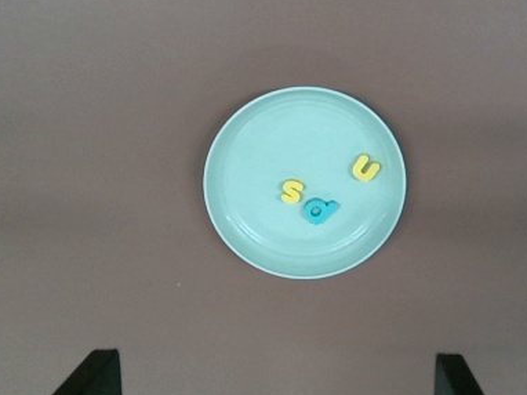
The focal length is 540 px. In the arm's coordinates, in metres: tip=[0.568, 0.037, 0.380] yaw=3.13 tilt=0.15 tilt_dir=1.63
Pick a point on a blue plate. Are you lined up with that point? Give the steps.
Blue plate: pixel (306, 134)
Where the gripper would land: (298, 131)
Error right in the picture ≈ 0.008 m
Error up in the picture ≈ -0.004 m
Picture right, in the arm's axes = (cos(yaw), sin(yaw)) = (cos(3.13), sin(3.13)) = (-1.000, 0.012)
Picture up, in the arm's axes = (-sin(yaw), cos(yaw)) = (-0.012, -1.000)
Move = error right * picture right + error up * picture up = 0.008 * (-1.000, 0.012) + (-0.004) * (-0.012, -1.000) = (-0.008, 0.004) m
Goal = tip + move = (0.568, 0.037) + (-0.008, 0.004) = (0.560, 0.041) m
Length of the move = sqrt((-0.008)^2 + 0.004^2) = 0.009 m
Lined up (within 0.02 m)? 0.009 < 0.02, so yes
